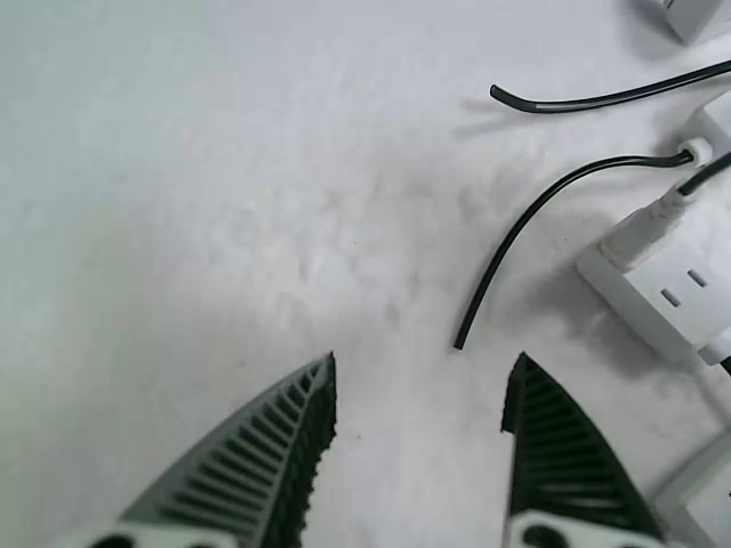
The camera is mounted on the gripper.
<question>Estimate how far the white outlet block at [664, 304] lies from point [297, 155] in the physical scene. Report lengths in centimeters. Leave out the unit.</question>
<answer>13.7</answer>
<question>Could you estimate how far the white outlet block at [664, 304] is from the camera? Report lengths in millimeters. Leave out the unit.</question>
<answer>163</answer>
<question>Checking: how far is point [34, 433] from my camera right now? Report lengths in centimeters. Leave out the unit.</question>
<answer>17.7</answer>
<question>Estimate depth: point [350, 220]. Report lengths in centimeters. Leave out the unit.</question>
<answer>19.3</answer>
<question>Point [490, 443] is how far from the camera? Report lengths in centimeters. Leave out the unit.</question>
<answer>16.4</answer>
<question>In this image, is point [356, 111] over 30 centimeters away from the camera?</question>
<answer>no</answer>
